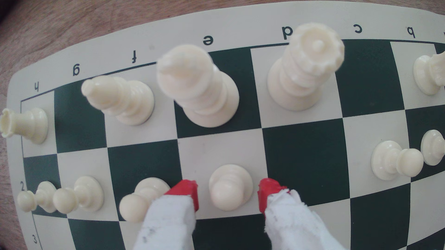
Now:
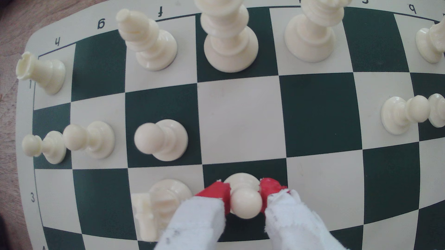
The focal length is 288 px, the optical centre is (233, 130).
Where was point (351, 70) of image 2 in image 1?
[340, 116]
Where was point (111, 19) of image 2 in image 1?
[85, 66]
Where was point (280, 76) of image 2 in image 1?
[263, 129]
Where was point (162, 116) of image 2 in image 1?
[146, 173]
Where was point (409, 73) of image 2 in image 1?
[404, 110]
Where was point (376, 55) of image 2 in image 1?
[369, 94]
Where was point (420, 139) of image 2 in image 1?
[412, 180]
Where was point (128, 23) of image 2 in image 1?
[96, 96]
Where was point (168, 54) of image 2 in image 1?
[145, 110]
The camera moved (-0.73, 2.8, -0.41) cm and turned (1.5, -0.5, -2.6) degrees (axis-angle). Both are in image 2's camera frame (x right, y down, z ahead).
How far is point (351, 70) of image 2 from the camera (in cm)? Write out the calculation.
Match in image 1: (340, 116)
Lens distortion: too large to triangulate
Depth by eye ≈ 12.6 cm
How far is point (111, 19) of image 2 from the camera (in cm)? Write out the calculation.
Match in image 1: (85, 66)
Lens distortion: too large to triangulate
Depth by eye ≈ 13.8 cm
